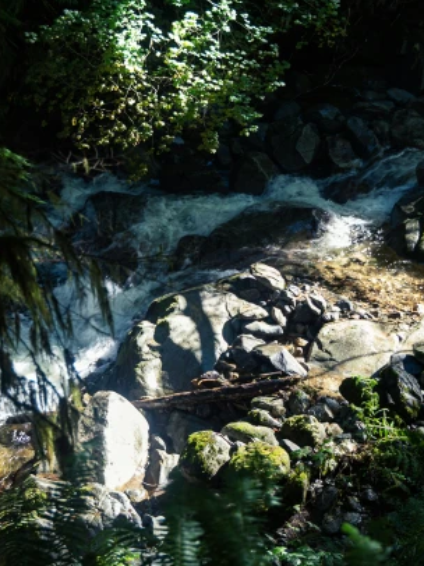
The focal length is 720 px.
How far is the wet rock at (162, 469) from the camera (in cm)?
601.2
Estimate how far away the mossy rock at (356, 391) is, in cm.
599.6
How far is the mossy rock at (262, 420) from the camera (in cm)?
601.2
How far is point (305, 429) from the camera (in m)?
5.654
